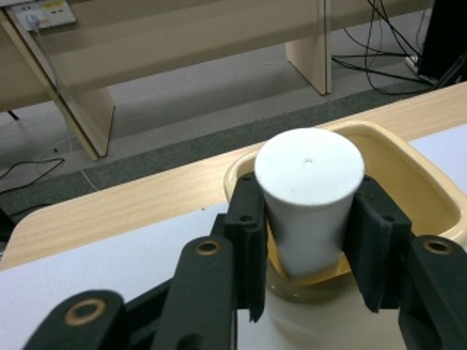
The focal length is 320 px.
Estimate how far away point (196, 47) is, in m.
1.396
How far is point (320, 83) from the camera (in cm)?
170.5
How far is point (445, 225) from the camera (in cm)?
12.3
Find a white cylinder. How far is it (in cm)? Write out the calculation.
Position in the image: (310, 164)
Opposite edges: (269, 212), (356, 187)
Span in the image = sqrt((356 - 269)^2 + (212 - 187)^2) = 91 px
Actual span ≈ 2.4 cm
Depth = focal length * actual span / span in the image = 320 * 2.4 / 91 = 8.4 cm
